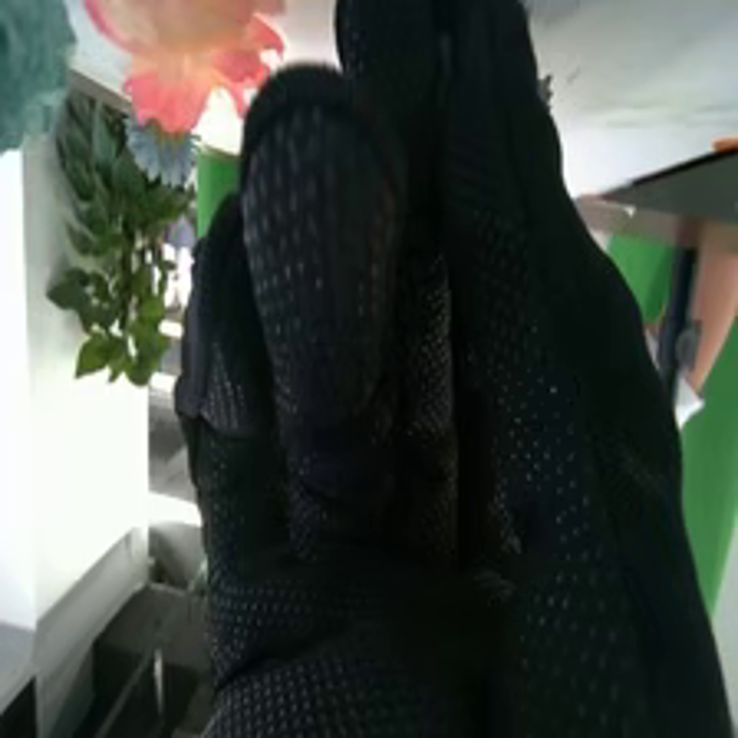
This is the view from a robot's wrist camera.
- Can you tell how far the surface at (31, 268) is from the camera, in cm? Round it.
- 210 centimeters
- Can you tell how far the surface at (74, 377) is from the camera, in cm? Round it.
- 243 centimeters
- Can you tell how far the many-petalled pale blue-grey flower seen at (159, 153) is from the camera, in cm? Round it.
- 20 centimeters
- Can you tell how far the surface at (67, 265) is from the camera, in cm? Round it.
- 229 centimeters
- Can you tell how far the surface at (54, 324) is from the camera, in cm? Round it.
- 226 centimeters
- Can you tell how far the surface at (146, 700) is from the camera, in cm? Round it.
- 275 centimeters
